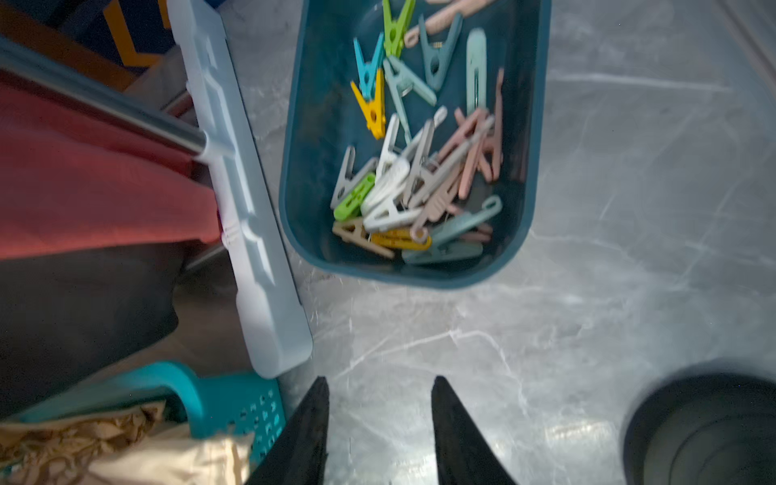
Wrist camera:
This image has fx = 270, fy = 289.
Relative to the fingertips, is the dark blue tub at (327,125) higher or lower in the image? The dark blue tub at (327,125) is higher in the image.
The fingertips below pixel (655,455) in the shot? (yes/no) No.
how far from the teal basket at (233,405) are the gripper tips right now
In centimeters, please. 15.6 centimeters away.
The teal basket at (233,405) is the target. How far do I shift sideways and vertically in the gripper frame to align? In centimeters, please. It's 10.5 centimeters left and 9.8 centimeters down in the gripper's frame.
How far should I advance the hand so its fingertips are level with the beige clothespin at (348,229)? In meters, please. Roughly 0.150 meters.
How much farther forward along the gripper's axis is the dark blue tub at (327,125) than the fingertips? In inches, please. About 7.4 inches along the axis.
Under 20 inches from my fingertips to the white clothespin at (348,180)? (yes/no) Yes
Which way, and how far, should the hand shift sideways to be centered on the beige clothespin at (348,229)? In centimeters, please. Probably 2.9 centimeters left.
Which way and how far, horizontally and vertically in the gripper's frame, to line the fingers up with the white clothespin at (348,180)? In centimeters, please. Go 2.9 centimeters left and 2.2 centimeters up.
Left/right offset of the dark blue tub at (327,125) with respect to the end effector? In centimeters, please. Around 4.7 centimeters left.
